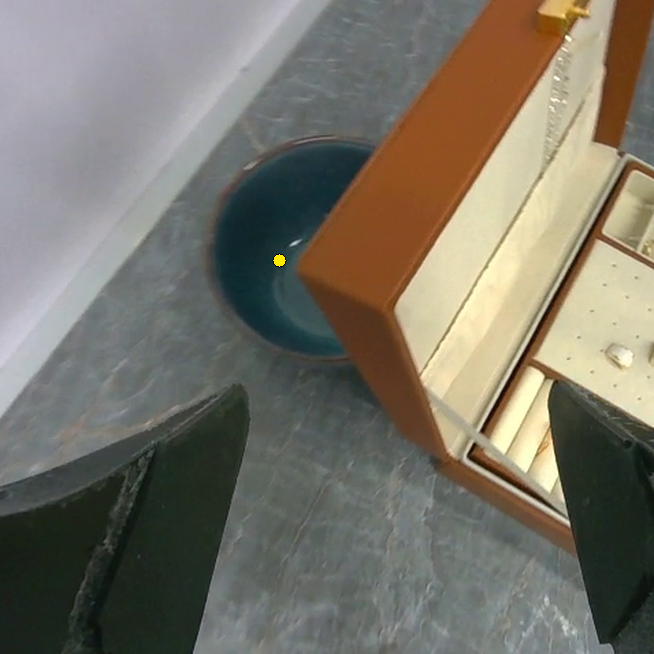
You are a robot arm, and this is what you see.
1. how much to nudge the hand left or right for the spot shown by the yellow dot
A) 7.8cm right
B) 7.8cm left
B
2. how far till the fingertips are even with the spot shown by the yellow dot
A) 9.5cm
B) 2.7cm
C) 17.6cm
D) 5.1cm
C
